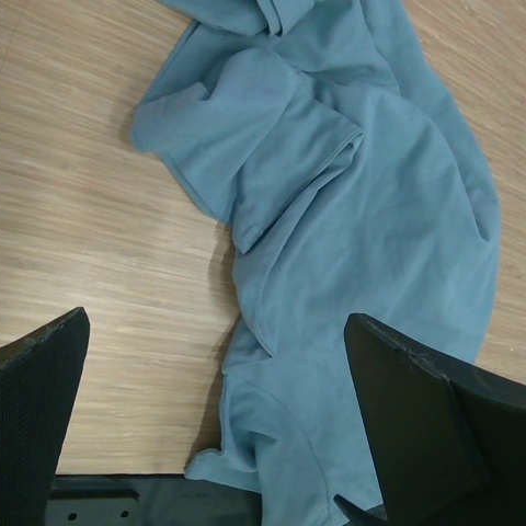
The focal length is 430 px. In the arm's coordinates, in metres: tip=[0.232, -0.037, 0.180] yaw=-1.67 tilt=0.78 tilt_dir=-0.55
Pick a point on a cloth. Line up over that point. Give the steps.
Cloth: pixel (302, 119)
Where the gripper would land: (127, 248)
Gap right in the picture: about 0.122 m
Gap up in the picture: about 0.089 m
Picture right, in the arm's axes = (cos(yaw), sin(yaw)) = (cos(-1.67), sin(-1.67)) = (-0.099, -0.995)
Picture up, in the arm's axes = (-sin(yaw), cos(yaw)) = (0.995, -0.099)
Move = gap right * picture right + gap up * picture up = 0.122 * (-0.099, -0.995) + 0.089 * (0.995, -0.099) = (0.076, -0.130) m
Target = tip + move = (0.232, -0.037) + (0.076, -0.130) = (0.308, -0.167) m
Distance to move = sqrt(0.076^2 + (-0.130)^2) = 0.151 m
Lined up already (within 0.02 m)? 0.151 >= 0.02, so no
